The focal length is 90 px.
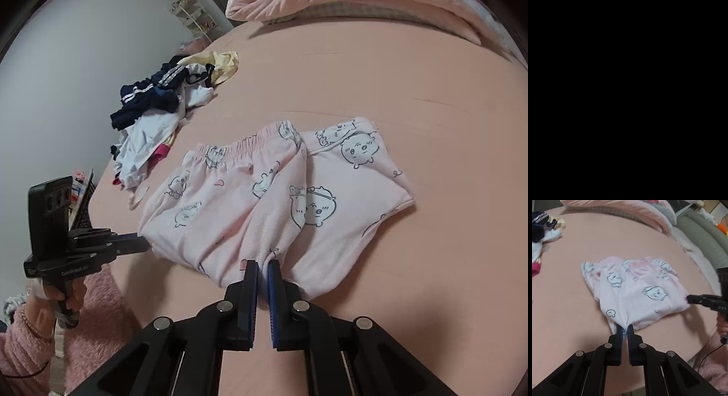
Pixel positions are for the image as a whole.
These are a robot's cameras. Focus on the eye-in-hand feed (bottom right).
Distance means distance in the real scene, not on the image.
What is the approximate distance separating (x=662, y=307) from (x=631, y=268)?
11.5cm

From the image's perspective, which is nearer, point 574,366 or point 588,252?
point 574,366

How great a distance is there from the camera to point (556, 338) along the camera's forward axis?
10.6 centimetres

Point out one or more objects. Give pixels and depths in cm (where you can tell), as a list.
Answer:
- pink duvet [626, 210]
- pink bed sheet [565, 293]: 14.5 cm
- grey-green bumper [708, 239]

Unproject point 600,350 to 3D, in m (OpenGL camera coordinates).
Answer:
(-0.026, -0.047, -0.072)

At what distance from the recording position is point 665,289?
199 millimetres

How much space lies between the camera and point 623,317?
0.444 feet

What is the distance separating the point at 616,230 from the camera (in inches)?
12.58

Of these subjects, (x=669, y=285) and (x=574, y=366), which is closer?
(x=574, y=366)

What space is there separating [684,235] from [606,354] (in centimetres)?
143.1

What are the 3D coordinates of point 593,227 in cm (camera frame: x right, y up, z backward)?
(-14.6, 29.6, -27.8)

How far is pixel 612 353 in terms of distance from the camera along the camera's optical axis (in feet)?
0.244

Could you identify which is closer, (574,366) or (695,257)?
(574,366)

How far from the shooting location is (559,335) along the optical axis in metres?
0.111

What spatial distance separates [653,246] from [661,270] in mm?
203

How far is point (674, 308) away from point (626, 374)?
0.166 m

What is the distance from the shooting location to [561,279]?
152 mm

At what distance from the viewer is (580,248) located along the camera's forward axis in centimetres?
20.6
